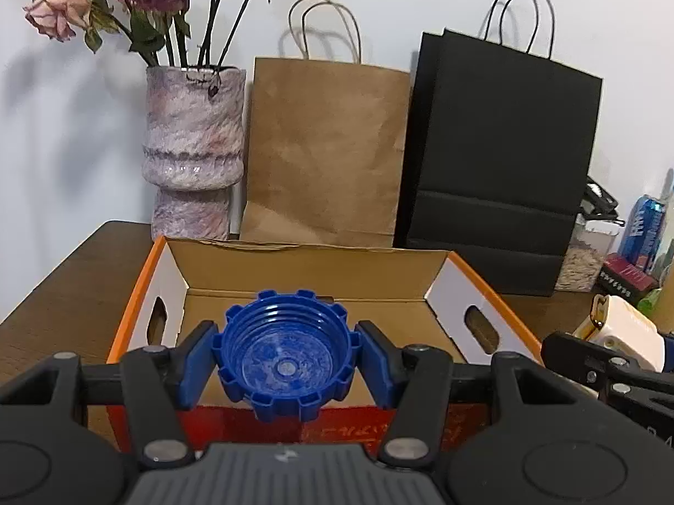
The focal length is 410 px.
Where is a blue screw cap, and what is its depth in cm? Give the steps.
Location: (284, 360)
Edge pixels: (213, 354), (356, 356)
Size in pixels = √((356 - 213)² + (356 - 354)²) = 143 px
Actual size ≈ 4.8 cm
Depth = focal length × actual size / size in pixels = 410 × 4.8 / 143 = 13.8 cm
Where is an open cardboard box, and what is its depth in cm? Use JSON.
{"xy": [466, 297], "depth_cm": 40.3}
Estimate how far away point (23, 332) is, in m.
0.336
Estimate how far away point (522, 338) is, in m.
0.309
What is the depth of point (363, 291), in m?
0.465
